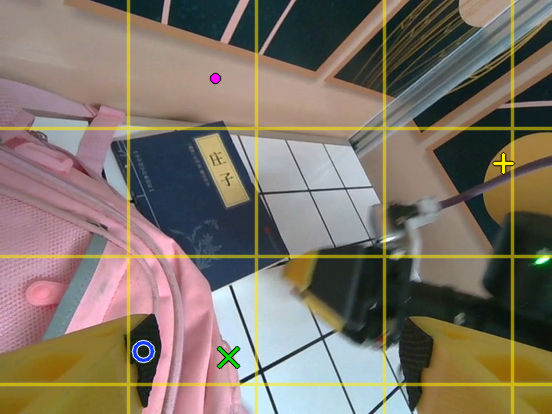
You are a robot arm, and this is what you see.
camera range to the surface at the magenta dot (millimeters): 421
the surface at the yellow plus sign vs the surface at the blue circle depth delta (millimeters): 503
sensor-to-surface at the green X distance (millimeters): 256
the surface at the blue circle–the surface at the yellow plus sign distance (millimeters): 673
